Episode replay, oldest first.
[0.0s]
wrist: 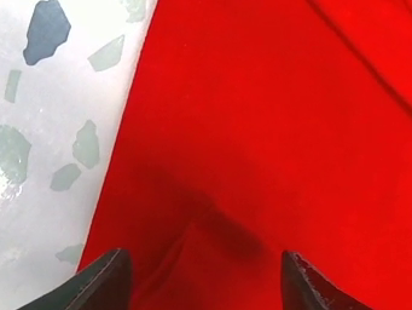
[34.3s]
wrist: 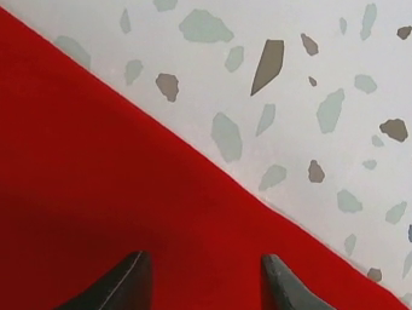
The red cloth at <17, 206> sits 15.6 cm from the camera.
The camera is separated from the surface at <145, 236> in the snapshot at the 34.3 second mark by 17.5 cm.
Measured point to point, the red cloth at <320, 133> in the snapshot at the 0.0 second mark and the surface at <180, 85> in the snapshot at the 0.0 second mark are 5.3 cm apart.
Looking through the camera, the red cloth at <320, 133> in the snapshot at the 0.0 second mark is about 16.9 cm away.
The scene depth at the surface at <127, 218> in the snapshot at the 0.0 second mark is 16.3 cm.
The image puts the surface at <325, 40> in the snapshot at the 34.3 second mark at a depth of 21.0 cm.
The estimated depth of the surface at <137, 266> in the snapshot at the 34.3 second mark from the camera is 12.6 cm.
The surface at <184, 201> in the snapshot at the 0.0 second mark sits 16.5 cm from the camera.
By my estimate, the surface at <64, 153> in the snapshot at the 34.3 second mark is 16.2 cm from the camera.
